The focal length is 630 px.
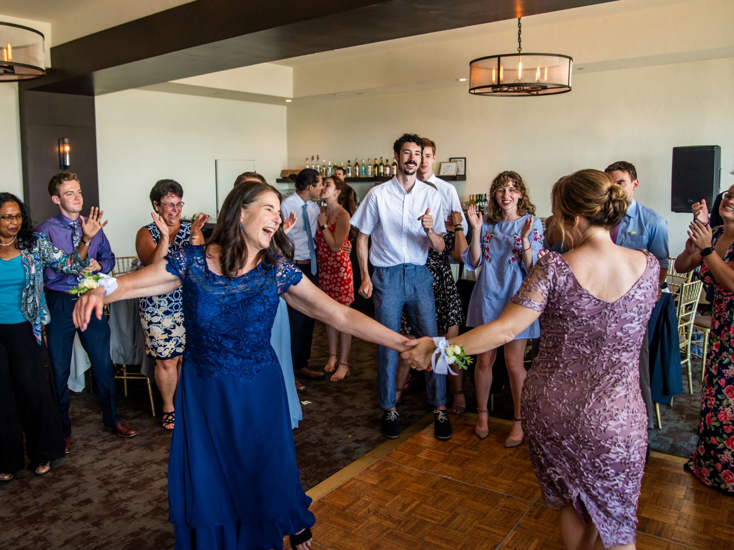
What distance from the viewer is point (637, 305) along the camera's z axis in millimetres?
2073

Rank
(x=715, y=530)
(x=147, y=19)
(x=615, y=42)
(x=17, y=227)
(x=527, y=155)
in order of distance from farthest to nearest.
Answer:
(x=527, y=155)
(x=615, y=42)
(x=147, y=19)
(x=17, y=227)
(x=715, y=530)

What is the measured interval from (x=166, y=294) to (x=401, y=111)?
7161 millimetres

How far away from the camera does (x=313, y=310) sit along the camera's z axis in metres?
2.50

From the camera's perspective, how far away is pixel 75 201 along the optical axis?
4060mm

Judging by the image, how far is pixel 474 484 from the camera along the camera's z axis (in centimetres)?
345

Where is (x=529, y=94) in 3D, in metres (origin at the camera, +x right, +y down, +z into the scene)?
(1.52, -1.69, 5.88)

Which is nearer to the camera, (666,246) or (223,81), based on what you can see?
(666,246)

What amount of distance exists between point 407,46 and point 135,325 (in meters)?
6.08

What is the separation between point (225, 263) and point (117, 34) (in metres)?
5.05

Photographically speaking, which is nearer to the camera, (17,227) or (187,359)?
(187,359)

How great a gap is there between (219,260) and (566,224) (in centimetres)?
128

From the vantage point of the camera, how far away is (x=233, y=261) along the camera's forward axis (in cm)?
235

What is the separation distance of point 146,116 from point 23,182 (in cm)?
234

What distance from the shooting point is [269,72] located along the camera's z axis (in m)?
10.2

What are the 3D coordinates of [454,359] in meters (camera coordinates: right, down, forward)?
(0.32, 0.31, 2.28)

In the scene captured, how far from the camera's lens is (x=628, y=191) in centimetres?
361

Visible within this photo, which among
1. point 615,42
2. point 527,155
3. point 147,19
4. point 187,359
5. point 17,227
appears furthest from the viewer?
point 527,155

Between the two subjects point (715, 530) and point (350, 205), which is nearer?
point (715, 530)

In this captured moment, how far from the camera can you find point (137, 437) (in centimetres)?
434

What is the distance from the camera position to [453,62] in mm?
8551

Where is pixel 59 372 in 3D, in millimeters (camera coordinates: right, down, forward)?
(-1972, 626, 3997)

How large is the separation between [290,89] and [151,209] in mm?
3077
